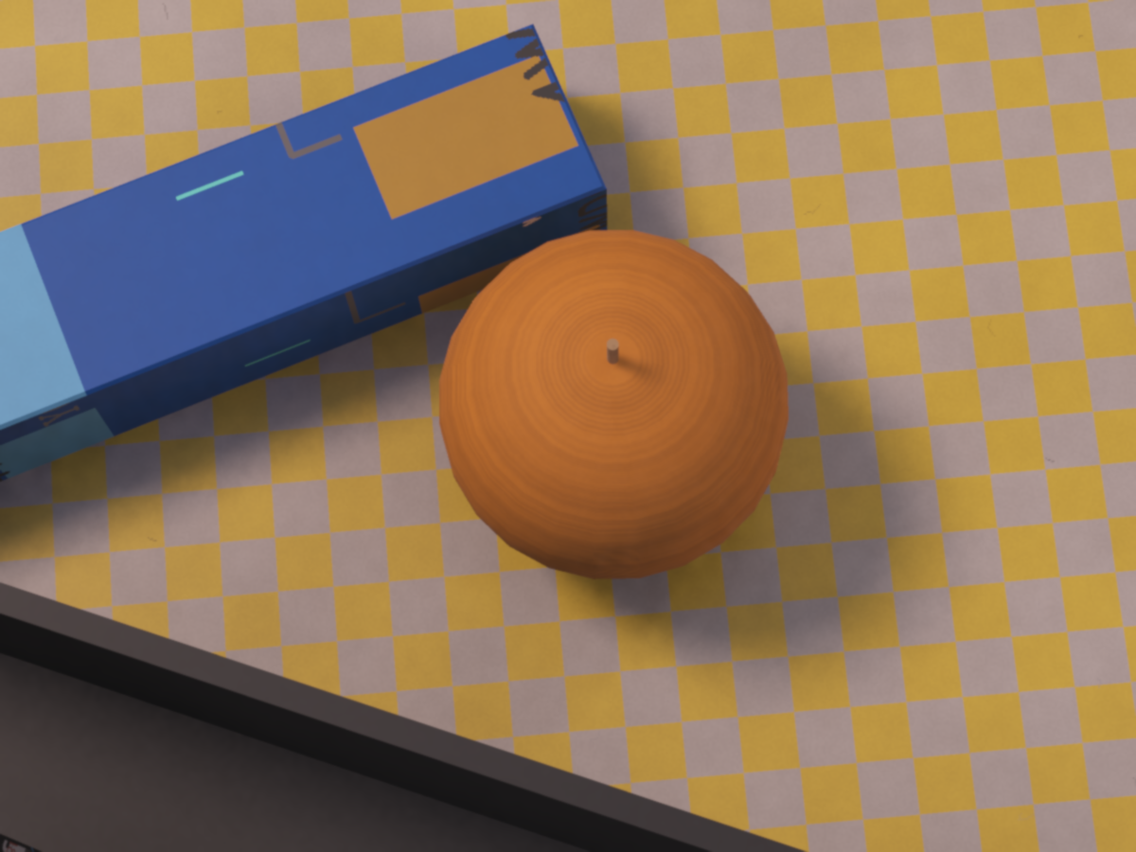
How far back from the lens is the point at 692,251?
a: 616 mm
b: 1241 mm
a
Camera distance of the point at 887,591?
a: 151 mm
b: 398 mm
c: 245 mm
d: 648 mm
d
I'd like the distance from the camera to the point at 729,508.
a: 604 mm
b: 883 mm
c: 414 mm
a
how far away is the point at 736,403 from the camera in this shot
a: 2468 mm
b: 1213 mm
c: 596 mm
c
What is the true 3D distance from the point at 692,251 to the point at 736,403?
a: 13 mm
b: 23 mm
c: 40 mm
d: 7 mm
c
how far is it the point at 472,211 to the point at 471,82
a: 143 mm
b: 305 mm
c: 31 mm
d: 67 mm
c
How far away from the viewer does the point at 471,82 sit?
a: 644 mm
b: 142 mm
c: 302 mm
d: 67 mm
a
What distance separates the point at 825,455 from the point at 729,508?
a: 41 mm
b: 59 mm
b
